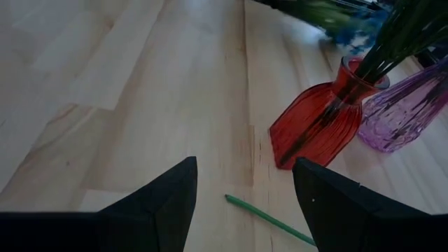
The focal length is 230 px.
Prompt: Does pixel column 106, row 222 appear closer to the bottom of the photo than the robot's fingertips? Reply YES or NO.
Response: YES.

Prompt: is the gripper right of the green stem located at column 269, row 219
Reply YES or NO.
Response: NO.

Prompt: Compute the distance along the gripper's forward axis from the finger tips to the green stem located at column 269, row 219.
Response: Estimated 5.6 centimetres.

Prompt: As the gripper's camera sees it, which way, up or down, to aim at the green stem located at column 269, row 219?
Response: It has to go down to point at the green stem located at column 269, row 219.

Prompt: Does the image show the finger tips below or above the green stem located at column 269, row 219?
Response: The finger tips appear above the green stem located at column 269, row 219 in the image.

